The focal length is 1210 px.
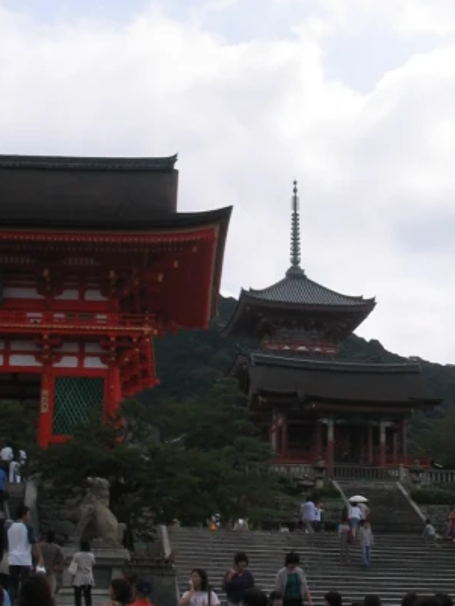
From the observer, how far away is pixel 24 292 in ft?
108

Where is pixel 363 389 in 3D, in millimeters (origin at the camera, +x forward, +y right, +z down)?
(54974, 6181, 3910)

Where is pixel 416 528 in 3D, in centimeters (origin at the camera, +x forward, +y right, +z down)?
(3703, 576, 686)

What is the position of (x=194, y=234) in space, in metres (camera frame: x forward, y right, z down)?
(32.02, -0.88, -1.80)

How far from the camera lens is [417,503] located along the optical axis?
141 ft

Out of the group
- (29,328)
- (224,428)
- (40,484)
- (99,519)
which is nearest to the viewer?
(99,519)

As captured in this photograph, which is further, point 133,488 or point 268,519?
point 268,519

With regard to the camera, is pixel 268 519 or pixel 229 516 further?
pixel 268 519

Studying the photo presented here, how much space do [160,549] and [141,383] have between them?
14984 mm

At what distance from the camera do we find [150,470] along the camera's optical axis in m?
24.3

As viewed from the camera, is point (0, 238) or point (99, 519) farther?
point (0, 238)

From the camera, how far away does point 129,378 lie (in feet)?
117

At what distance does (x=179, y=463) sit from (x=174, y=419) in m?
8.43

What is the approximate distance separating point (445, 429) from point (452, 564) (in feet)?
128

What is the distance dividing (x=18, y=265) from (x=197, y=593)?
67.5ft

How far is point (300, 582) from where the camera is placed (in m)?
15.0

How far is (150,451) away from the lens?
82.1ft

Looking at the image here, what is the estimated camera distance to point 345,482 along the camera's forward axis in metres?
45.6

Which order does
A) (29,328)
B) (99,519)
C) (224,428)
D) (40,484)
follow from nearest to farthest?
(99,519) < (40,484) < (29,328) < (224,428)

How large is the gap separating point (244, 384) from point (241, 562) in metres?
46.1

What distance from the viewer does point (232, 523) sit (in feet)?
99.3

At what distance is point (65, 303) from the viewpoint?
3265 centimetres

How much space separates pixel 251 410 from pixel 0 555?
139ft
